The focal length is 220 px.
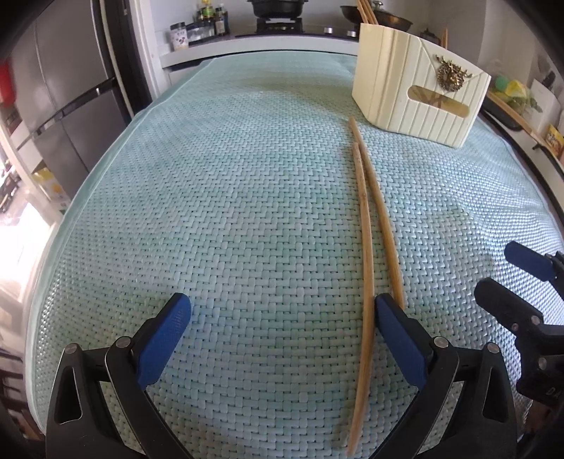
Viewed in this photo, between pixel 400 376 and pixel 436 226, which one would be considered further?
pixel 436 226

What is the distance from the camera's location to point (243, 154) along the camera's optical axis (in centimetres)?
18.7

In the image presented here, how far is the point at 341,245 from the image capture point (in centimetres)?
13.2

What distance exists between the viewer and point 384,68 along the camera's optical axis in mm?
161

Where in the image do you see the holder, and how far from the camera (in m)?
(416,95), 0.170 m

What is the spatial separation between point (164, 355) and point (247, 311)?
50 millimetres

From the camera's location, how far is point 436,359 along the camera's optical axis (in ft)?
0.17

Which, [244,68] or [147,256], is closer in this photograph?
[147,256]

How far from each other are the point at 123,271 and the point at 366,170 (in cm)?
20.5

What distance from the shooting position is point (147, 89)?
1.689 ft

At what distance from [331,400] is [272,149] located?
194 millimetres

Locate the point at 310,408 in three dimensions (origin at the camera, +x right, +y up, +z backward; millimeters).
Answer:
(15, -85, -80)

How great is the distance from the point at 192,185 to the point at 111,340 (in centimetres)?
13.3

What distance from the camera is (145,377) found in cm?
5.6

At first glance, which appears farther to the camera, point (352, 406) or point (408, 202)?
point (408, 202)

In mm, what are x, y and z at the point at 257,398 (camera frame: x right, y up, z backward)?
(-11, -80, -84)

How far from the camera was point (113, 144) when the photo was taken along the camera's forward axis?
0.747 feet

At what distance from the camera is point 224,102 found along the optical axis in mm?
261
